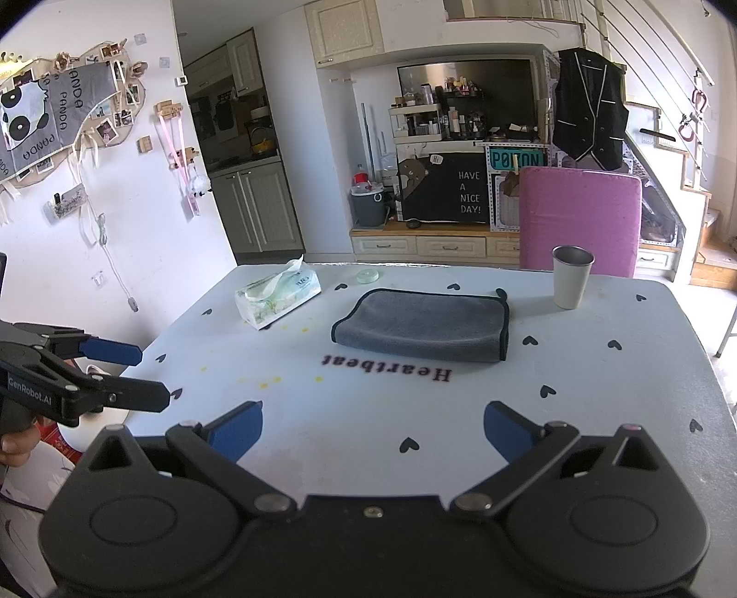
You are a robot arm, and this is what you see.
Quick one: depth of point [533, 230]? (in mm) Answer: around 1759 mm
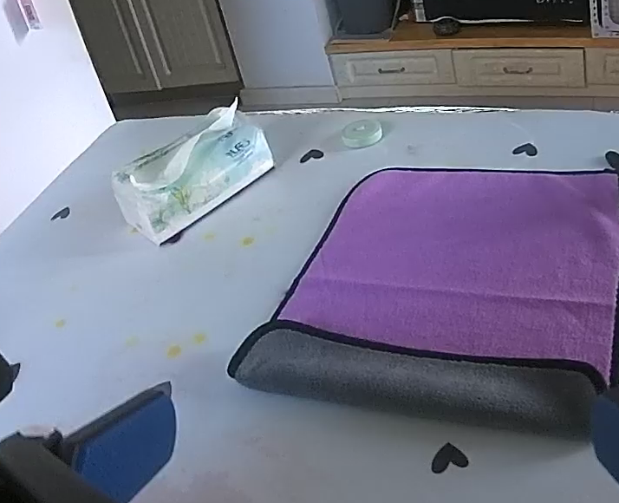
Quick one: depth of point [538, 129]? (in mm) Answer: around 714 mm
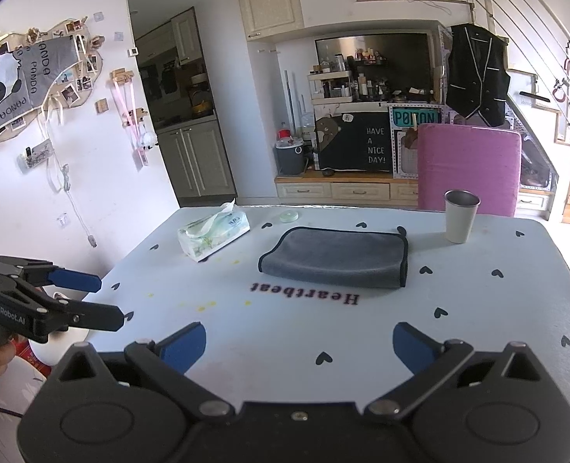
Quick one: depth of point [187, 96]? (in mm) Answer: around 2673 mm
